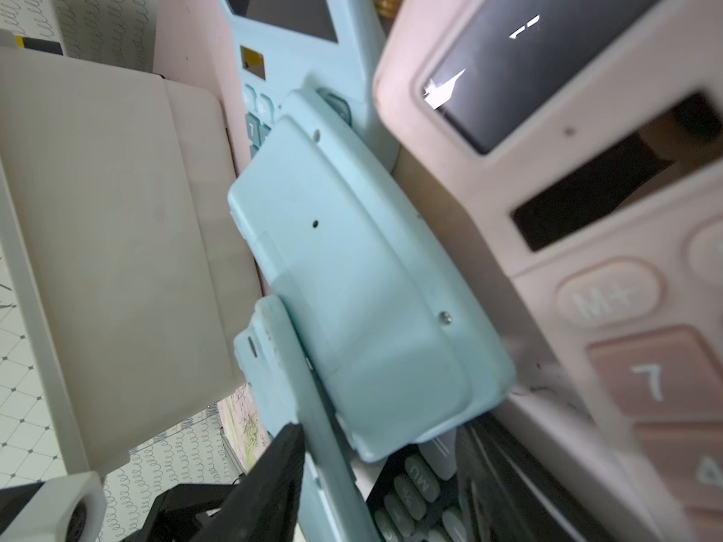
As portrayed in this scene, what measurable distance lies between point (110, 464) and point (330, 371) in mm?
205

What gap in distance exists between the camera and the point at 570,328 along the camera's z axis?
64mm

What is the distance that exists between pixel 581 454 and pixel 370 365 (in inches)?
2.71

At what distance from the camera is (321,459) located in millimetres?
91

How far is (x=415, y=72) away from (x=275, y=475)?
89 mm

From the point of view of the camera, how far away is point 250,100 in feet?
0.54

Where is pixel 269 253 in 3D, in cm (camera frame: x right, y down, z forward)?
(-3.5, -0.6, 11.7)

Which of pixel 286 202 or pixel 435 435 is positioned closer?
pixel 435 435

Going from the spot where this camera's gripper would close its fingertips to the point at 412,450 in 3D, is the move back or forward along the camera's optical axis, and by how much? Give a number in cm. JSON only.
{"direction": "forward", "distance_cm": 3.5}

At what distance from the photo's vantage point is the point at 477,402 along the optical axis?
0.260ft

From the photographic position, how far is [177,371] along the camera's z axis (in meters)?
0.23

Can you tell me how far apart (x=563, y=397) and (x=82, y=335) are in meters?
0.26

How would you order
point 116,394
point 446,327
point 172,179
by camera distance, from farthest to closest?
1. point 172,179
2. point 116,394
3. point 446,327

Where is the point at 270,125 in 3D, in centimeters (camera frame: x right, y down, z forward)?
(-4.7, -7.1, 15.9)

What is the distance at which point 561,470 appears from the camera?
9.6cm

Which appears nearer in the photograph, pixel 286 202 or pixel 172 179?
pixel 286 202

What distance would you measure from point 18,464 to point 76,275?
0.73m

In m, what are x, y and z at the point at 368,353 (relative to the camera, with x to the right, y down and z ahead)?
(0.002, 0.023, 0.093)

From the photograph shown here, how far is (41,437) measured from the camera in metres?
0.64

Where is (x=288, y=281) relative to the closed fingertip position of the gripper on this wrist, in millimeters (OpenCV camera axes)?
(-31, -45, 16)

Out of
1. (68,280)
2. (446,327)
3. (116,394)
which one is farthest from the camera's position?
(116,394)

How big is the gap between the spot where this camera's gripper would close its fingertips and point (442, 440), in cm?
3.4

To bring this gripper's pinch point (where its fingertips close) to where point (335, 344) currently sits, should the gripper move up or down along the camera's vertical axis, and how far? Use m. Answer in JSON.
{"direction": "up", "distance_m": 0.027}

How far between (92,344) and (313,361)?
6.99 inches

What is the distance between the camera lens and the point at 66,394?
19.1 cm

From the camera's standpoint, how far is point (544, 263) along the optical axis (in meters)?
0.06

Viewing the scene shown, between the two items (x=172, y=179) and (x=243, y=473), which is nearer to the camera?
(x=172, y=179)
